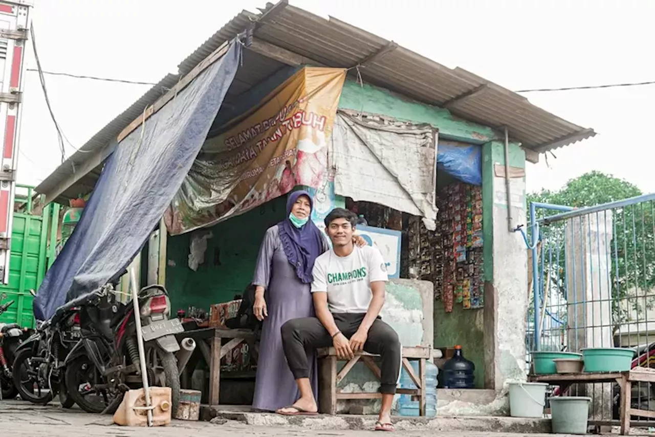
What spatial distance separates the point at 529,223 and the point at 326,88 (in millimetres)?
3050

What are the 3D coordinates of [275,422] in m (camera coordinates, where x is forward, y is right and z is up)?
(5.17, -0.35, -1.36)

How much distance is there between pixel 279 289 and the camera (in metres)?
5.93

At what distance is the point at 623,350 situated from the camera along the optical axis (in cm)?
659

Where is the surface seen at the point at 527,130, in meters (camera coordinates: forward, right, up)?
(8.02, 2.08, 0.91)

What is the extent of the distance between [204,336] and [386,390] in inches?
79.6

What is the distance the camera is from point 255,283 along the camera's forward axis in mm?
5910

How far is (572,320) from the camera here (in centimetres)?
795

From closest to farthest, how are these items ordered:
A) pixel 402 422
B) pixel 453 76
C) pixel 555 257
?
pixel 402 422 → pixel 453 76 → pixel 555 257

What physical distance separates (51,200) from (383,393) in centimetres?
792

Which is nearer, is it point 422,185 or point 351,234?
point 351,234

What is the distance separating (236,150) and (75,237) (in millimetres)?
1810

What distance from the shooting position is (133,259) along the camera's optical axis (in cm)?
541

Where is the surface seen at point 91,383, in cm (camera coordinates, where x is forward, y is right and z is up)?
(634, -193, -135)

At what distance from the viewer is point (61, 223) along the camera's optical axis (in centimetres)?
1318

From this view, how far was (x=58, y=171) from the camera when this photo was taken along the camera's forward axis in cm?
1064

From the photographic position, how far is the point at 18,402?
8.26 meters

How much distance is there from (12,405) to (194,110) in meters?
3.61

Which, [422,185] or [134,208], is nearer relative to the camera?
[134,208]

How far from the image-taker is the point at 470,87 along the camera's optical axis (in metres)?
7.23

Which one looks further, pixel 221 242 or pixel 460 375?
pixel 221 242

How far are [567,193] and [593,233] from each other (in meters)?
14.0

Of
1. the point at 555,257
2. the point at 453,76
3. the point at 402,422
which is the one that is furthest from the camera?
the point at 555,257
